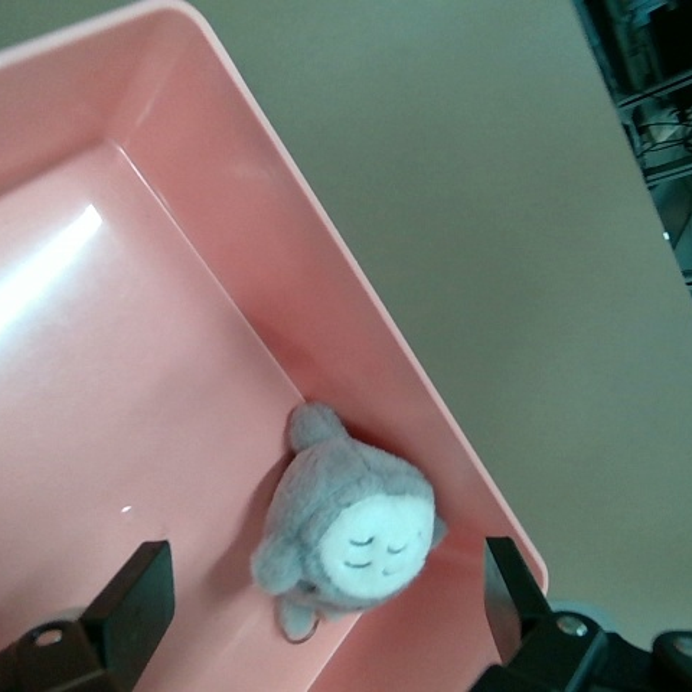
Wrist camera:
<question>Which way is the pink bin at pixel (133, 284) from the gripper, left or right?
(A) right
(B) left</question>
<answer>(B) left</answer>
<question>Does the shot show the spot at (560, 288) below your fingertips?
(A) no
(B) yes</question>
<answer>(A) no</answer>
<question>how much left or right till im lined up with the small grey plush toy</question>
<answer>0.007 m to the right</answer>
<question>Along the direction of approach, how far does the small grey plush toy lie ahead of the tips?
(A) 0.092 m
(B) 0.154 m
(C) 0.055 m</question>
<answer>(A) 0.092 m</answer>
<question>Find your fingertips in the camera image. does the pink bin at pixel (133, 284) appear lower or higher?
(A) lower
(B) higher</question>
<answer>(B) higher</answer>
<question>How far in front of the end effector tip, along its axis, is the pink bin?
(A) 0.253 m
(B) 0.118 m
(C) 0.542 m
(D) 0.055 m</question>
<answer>(B) 0.118 m</answer>
